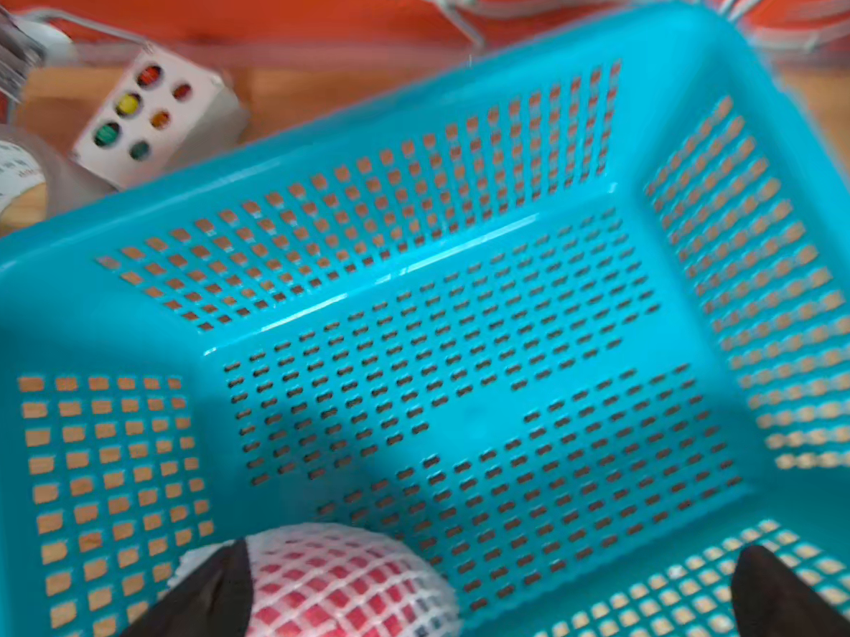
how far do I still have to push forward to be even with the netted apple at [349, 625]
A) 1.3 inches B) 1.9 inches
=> B) 1.9 inches
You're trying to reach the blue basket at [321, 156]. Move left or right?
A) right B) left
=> B) left
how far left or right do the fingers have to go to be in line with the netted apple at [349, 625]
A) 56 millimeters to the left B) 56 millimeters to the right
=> A) 56 millimeters to the left
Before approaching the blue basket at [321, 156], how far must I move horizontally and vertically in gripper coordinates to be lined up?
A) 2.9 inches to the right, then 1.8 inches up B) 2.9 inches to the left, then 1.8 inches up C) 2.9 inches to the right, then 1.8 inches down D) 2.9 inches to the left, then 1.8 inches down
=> B) 2.9 inches to the left, then 1.8 inches up
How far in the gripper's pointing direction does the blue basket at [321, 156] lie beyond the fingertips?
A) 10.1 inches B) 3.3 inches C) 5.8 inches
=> C) 5.8 inches
